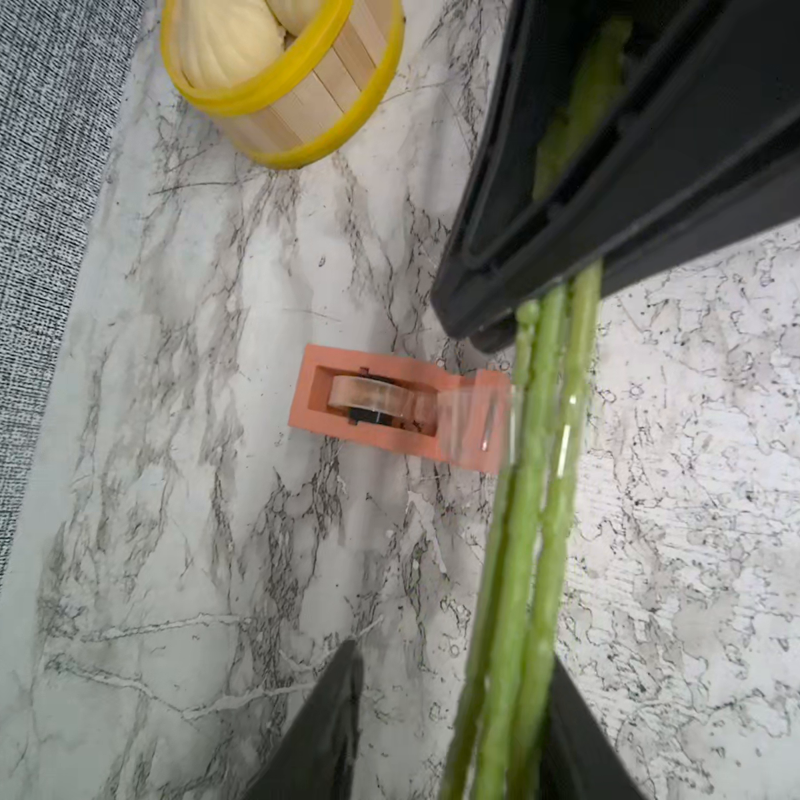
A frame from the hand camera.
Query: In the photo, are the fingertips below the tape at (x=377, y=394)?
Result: yes
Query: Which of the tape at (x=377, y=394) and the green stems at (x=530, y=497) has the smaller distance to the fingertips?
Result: green stems
